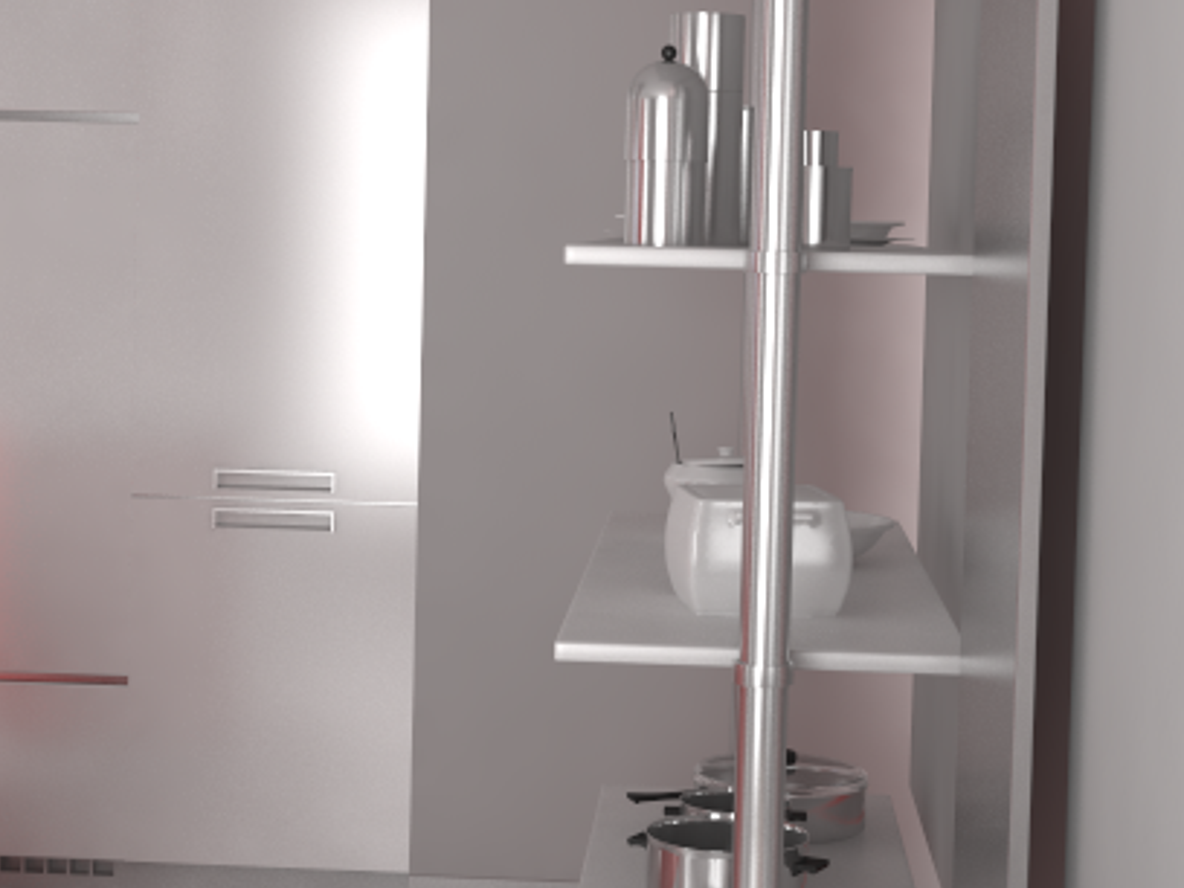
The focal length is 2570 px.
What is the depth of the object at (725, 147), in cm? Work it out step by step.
Opposite edges: (708, 9), (708, 243)
Real size ≈ 33.5 cm
Size in pixels = 243 - 9 = 234 px
Distance = focal length * real size / size in pixels = 2570 * 33.5 / 234 = 367.9 cm
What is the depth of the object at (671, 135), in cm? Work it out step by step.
Opposite edges: (666, 45), (666, 247)
Real size ≈ 27.6 cm
Size in pixels = 247 - 45 = 202 px
Distance = focal length * real size / size in pixels = 2570 * 27.6 / 202 = 351.1 cm
